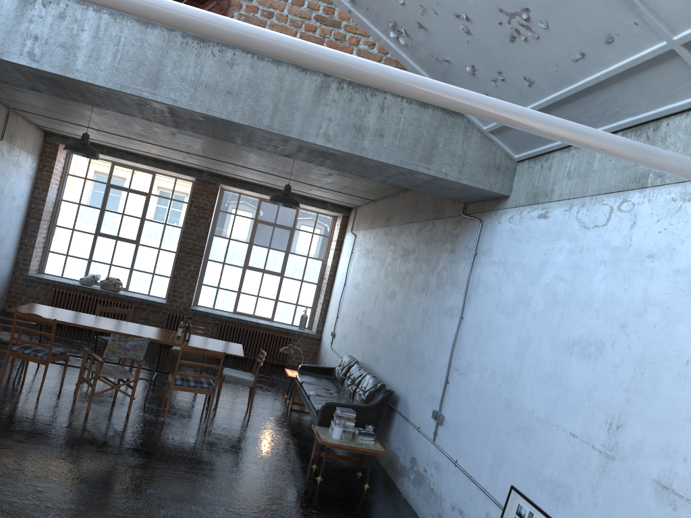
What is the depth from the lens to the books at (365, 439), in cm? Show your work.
Edges: (355, 437), (374, 439)
Real span across the view ≈ 23.6 cm
Span in the image = √((374 - 355)² + (439 - 437)²) = 19 px
Focal length ≈ 600 px
Distance = focal length × real span / span in the image = 600 × 23.6 / 19 = 745.3 cm
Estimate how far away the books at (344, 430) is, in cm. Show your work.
Edges: (328, 430), (354, 430)
Real span across the view ≈ 30.6 cm
Span in the image = 354 - 328 = 26 px
Distance = focal length × real span / span in the image = 600 × 30.6 / 26 = 706.2 cm
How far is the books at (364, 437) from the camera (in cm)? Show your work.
Edges: (355, 437), (375, 437)
Real span across the view ≈ 23.4 cm
Span in the image = 375 - 355 = 20 px
Distance = focal length × real span / span in the image = 600 × 23.4 / 20 = 702.0 cm
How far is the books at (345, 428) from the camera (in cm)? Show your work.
Edges: (329, 428), (354, 428)
Real span across the view ≈ 30.4 cm
Span in the image = 354 - 329 = 25 px
Distance = focal length × real span / span in the image = 600 × 30.4 / 25 = 729.6 cm
